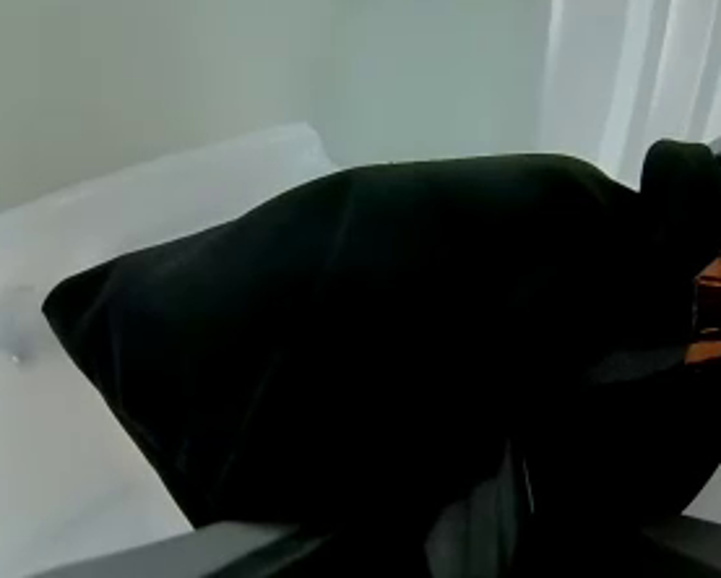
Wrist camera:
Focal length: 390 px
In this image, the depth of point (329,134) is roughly 56.5 centimeters.
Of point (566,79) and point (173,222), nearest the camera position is point (173,222).
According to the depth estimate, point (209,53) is 41.7 centimeters from the camera.
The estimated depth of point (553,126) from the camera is 93.4 centimeters.
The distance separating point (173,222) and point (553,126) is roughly 99.3 centimeters.
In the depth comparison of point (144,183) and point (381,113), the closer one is point (144,183).
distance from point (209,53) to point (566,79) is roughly 86.4 centimeters
